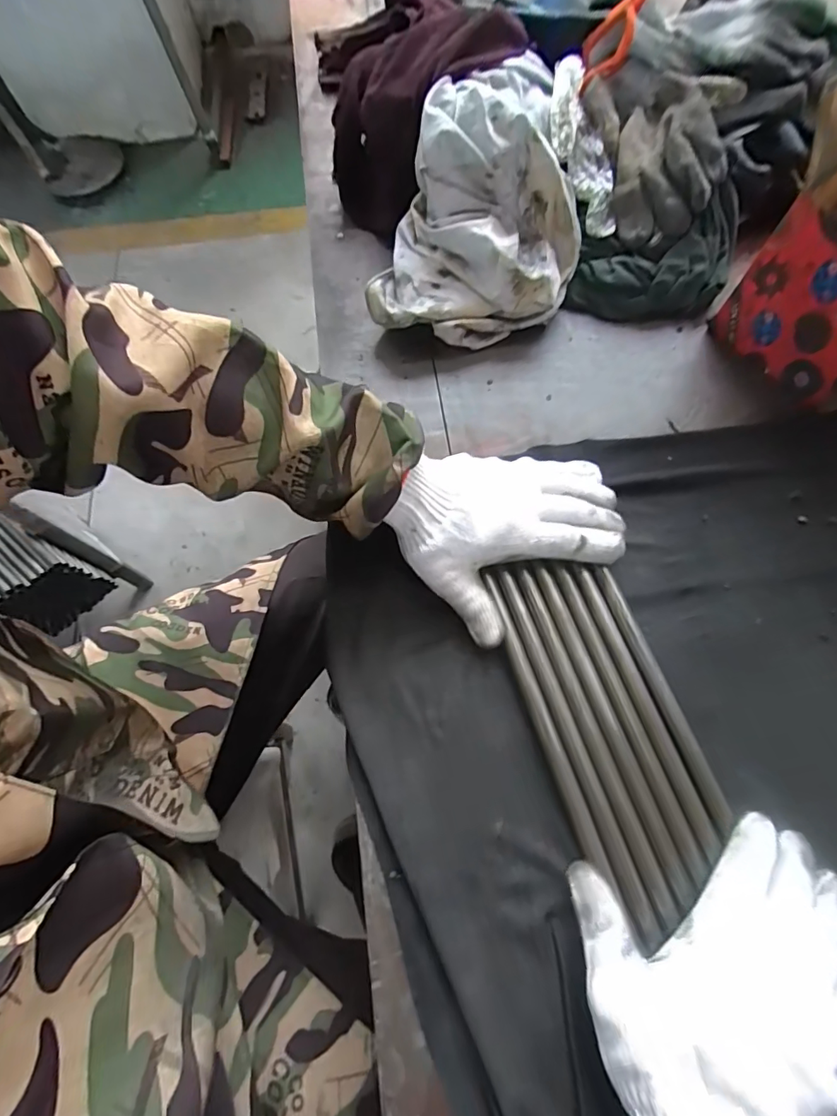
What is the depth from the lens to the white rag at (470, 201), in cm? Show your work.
Edges: (538, 56), (447, 344)
Real size across the line of sight ~ 28.3 cm
Size in pixels = sqrt((538 - 447)**2 + (344 - 56)**2) = 302 px
Focal length ~ 480 px
Depth = focal length * real size / size in pixels = 480 * 28.3 / 302 = 45.0 cm
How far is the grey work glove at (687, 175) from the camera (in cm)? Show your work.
Edges: (690, 76), (652, 257)
Real size across the line of sight ~ 17.5 cm
Size in pixels = sqrt((690 - 652)**2 + (257 - 76)**2) = 185 px
Depth = focal length * real size / size in pixels = 480 * 17.5 / 185 = 45.4 cm
